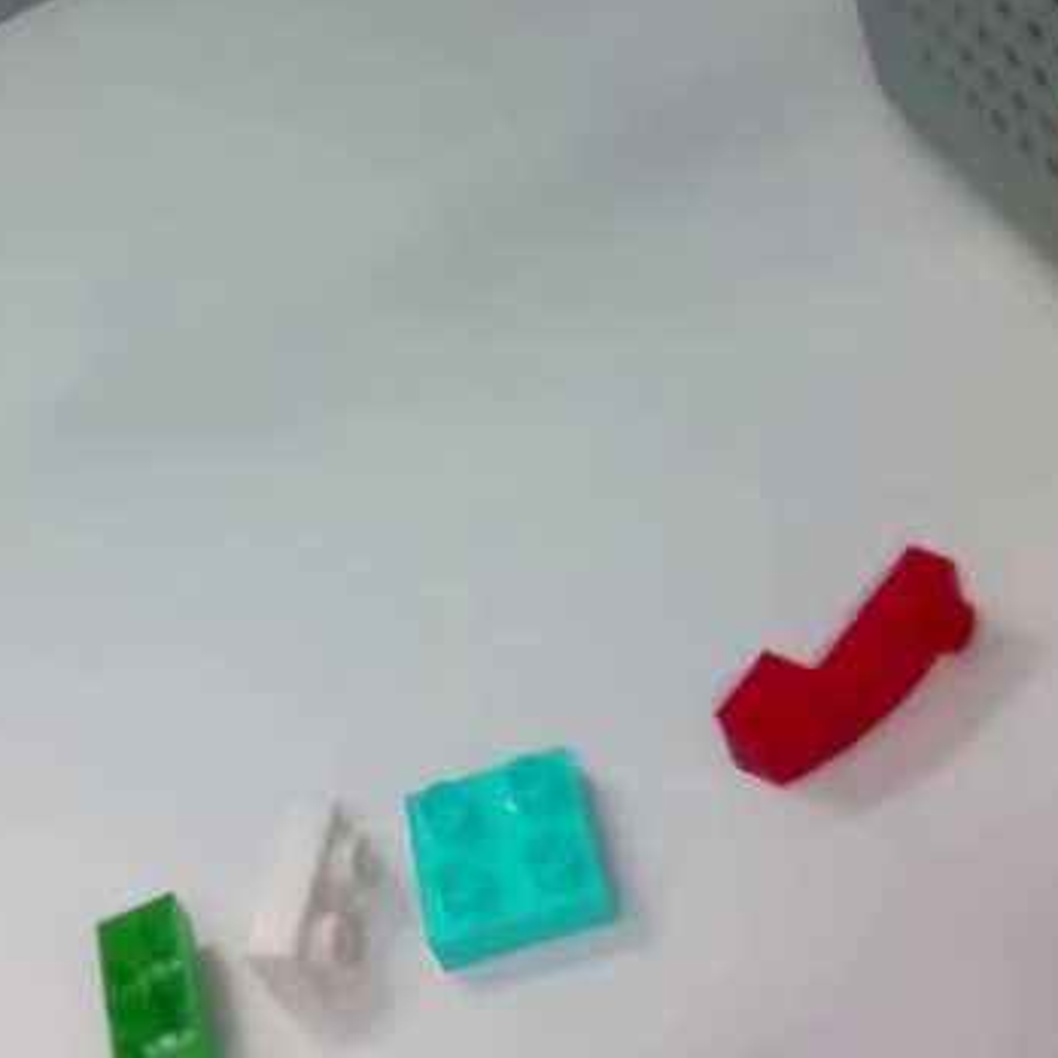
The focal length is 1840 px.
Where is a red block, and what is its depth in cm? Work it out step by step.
Position in the image: (849, 667)
Opposite edges: (733, 754), (960, 590)
Span in the image = sqrt((960 - 733)^2 + (754 - 590)^2) = 280 px
Actual span ≈ 4.9 cm
Depth = focal length * actual span / span in the image = 1840 * 4.9 / 280 = 32.2 cm
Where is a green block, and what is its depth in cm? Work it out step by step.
Position in the image: (156, 980)
Opposite edges: (105, 986), (205, 974)
Span in the image = sqrt((205 - 105)^2 + (986 - 974)^2) = 101 px
Actual span ≈ 1.8 cm
Depth = focal length * actual span / span in the image = 1840 * 1.8 / 101 = 32.8 cm
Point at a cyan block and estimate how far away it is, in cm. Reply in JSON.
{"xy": [512, 855], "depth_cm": 32.0}
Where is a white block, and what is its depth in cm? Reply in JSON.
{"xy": [311, 880], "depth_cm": 32.3}
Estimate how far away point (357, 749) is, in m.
0.36
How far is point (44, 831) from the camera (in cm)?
38.0
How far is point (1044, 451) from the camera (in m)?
0.35
